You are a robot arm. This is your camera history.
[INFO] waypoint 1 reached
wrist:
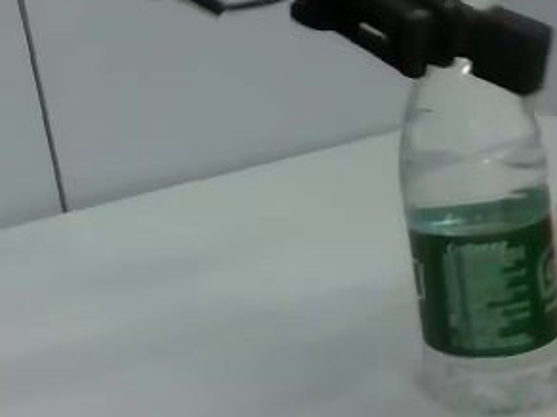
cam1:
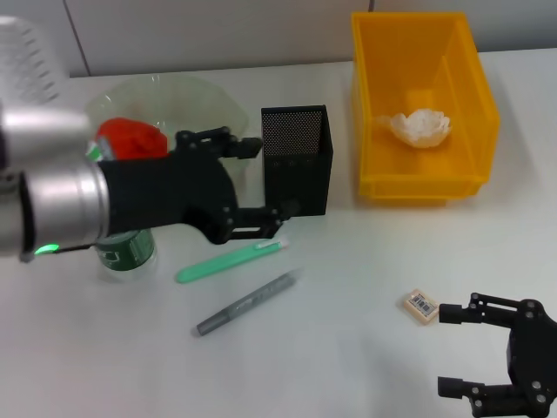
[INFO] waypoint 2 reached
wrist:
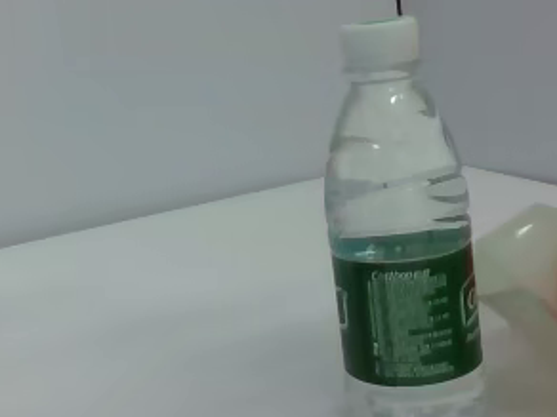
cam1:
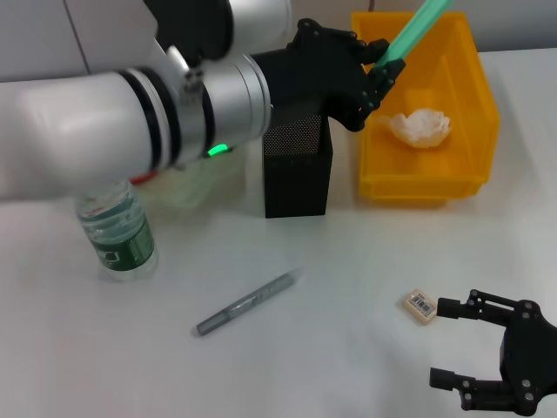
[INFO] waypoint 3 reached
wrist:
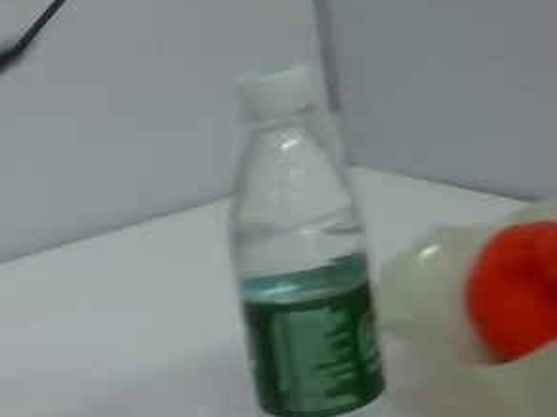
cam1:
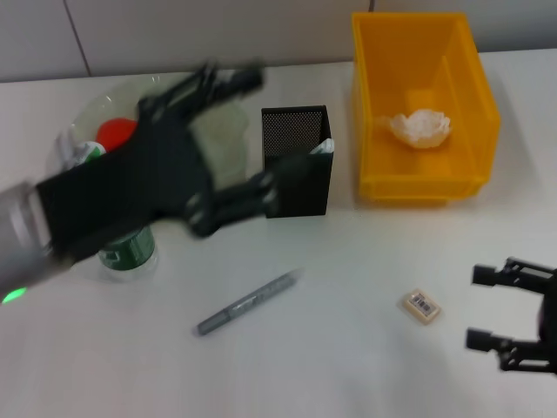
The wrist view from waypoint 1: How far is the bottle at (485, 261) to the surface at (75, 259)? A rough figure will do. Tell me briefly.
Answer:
Straight line: 16 inches.
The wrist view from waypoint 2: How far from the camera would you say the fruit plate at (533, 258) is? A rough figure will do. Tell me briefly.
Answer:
That's 24 inches.
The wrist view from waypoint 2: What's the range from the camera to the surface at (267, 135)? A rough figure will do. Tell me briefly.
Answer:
Roughly 40 inches.
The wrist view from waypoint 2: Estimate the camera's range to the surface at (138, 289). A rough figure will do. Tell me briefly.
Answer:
It's 30 inches away.
